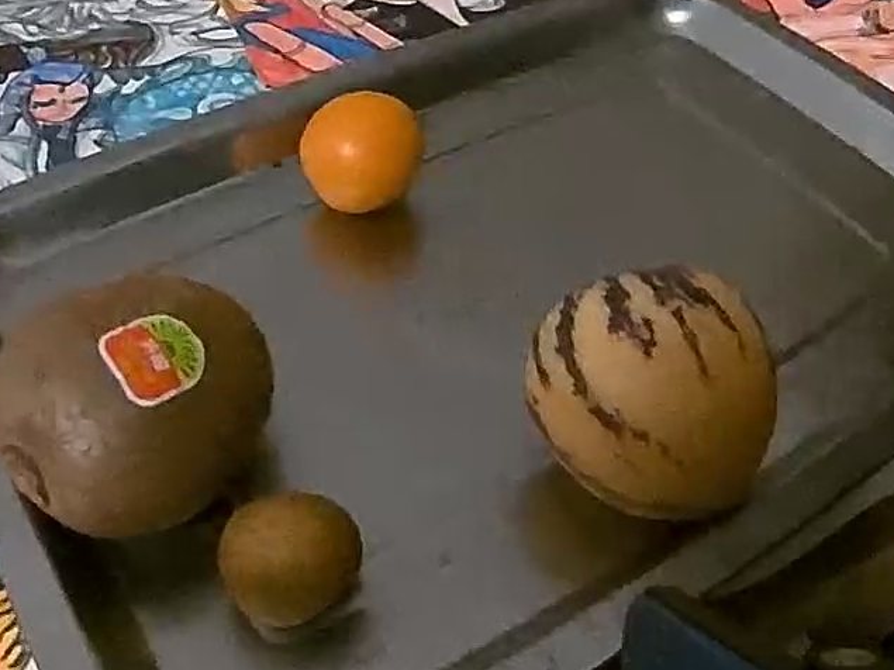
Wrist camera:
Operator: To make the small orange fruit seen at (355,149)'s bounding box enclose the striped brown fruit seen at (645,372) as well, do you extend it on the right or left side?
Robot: right
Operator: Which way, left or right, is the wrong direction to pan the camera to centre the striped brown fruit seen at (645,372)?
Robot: left
